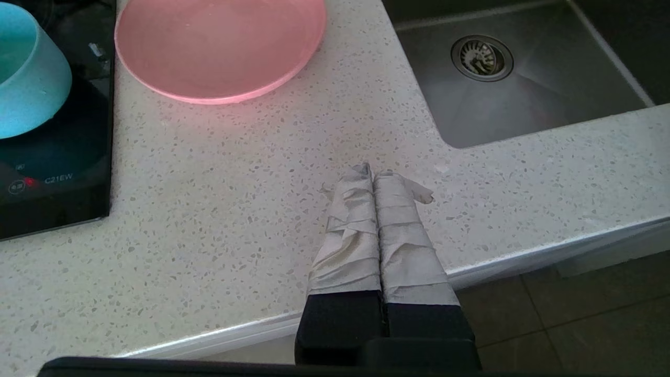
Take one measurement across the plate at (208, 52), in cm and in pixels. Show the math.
Real span ≈ 17.7 cm
Opposite edges: (116, 52), (314, 52)
Apparent span = 314 - 116 = 198 px
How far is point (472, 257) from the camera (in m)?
0.266
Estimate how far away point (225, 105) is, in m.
0.320
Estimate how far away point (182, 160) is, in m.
0.294
